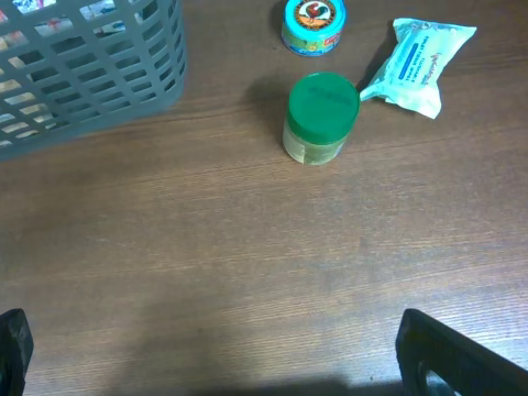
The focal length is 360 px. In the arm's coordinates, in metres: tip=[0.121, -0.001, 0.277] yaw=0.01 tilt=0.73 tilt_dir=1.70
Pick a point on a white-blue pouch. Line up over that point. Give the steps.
White-blue pouch: at (430, 40)
Where the gripper would land: (246, 311)
Error right in the picture ≈ 0.212 m
Error up in the picture ≈ 0.291 m
Picture right, in the arm's axes = (cos(yaw), sin(yaw)) = (cos(0.01), sin(0.01)) = (1.000, 0.010)
Picture up, in the arm's axes = (-sin(yaw), cos(yaw)) = (-0.010, 1.000)
Move = error right × picture right + error up × picture up = 0.212 × (1.000, 0.010) + 0.291 × (-0.010, 1.000) = (0.209, 0.293) m
New position = tip + move = (0.121, -0.001) + (0.209, 0.293) = (0.330, 0.292) m
Length of the move = √(0.209² + 0.293²) = 0.360 m
Lined up before the move (within 0.02 m)? 0.360 ≥ 0.02, so no
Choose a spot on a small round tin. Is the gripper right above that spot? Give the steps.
Small round tin: at (315, 17)
Where the gripper would land: (246, 311)
Error right in the picture ≈ 0.088 m
Error up in the picture ≈ 0.336 m
Picture right, in the arm's axes = (cos(yaw), sin(yaw)) = (cos(0.01), sin(0.01)) = (1.000, 0.010)
Picture up, in the arm's axes = (-sin(yaw), cos(yaw)) = (-0.010, 1.000)
Move = error right × picture right + error up × picture up = 0.088 × (1.000, 0.010) + 0.336 × (-0.010, 1.000) = (0.085, 0.337) m
New position = tip + move = (0.121, -0.001) + (0.085, 0.337) = (0.206, 0.336) m
Length of the move = √(0.085² + 0.337²) = 0.348 m
Lined up (within 0.02 m)? 0.348 ≥ 0.02, so no
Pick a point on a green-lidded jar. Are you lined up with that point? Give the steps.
Green-lidded jar: at (325, 102)
Where the gripper would land: (246, 311)
Error right in the picture ≈ 0.080 m
Error up in the picture ≈ 0.189 m
Picture right, in the arm's axes = (cos(yaw), sin(yaw)) = (cos(0.01), sin(0.01)) = (1.000, 0.010)
Picture up, in the arm's axes = (-sin(yaw), cos(yaw)) = (-0.010, 1.000)
Move = error right × picture right + error up × picture up = 0.080 × (1.000, 0.010) + 0.189 × (-0.010, 1.000) = (0.078, 0.190) m
New position = tip + move = (0.121, -0.001) + (0.078, 0.190) = (0.199, 0.189) m
Length of the move = √(0.078² + 0.190²) = 0.205 m
Lined up (within 0.02 m)? 0.205 ≥ 0.02, so no
